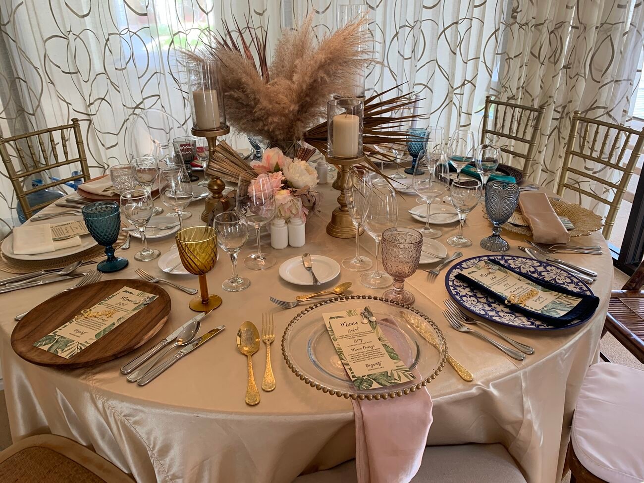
d(the gold leaf-textured charger @ column 567, row 210, the menu card @ column 95, row 322) (feet): 4.2
excess range of the gold pedestal candlestick @ column 214, row 180 relative to the clear glass charger plate @ column 328, row 364 (feet): 1.8
Distance (the gold pedestal candlestick @ column 214, row 180, the clear glass charger plate @ column 328, row 364) (feet): 2.5
viewer distance to the navy blue patterned plate @ column 502, row 309 (feet): 4.1
distance from the navy blue patterned plate @ column 502, row 309 to pixel column 340, row 86 (feet): 2.6
pixel column 314, row 88 camera range (feet): 5.4
far object pixel column 340, row 86 vs the menu card @ column 95, row 322: pixel column 340, row 86
